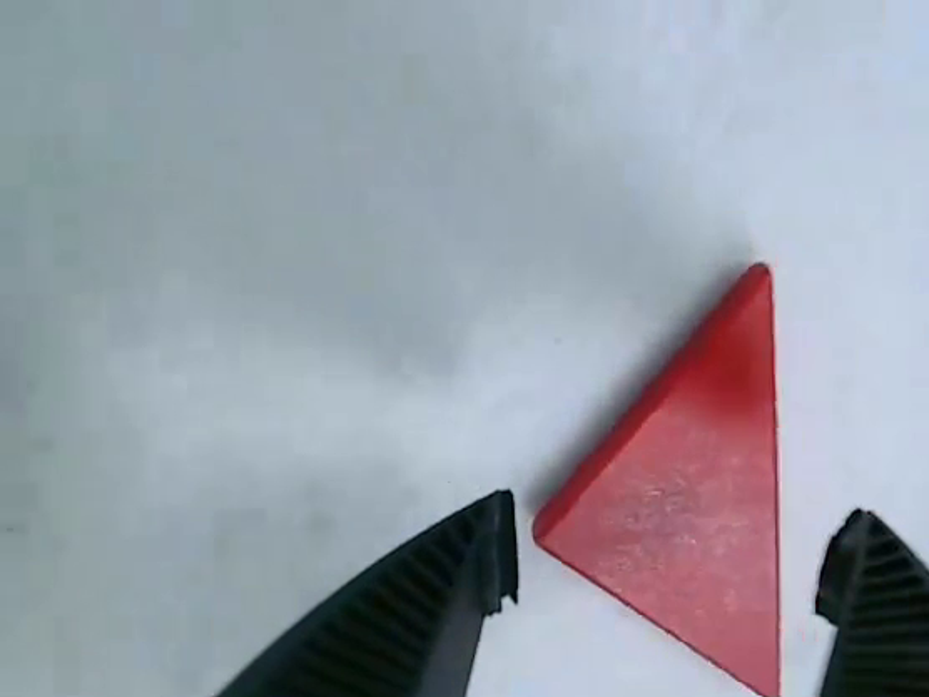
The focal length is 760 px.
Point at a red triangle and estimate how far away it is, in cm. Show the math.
Position in the image: (665, 518)
Edges: (564, 486), (775, 482)
Apparent span = √((775 − 564)² + (486 − 482)²) = 211 px
Physical span ≈ 5.0 cm
Depth = focal length × physical span ÷ apparent span = 760 × 5.0 ÷ 211 = 18.0 cm
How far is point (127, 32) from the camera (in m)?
0.117
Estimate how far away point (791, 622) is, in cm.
20.4
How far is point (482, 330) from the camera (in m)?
0.147
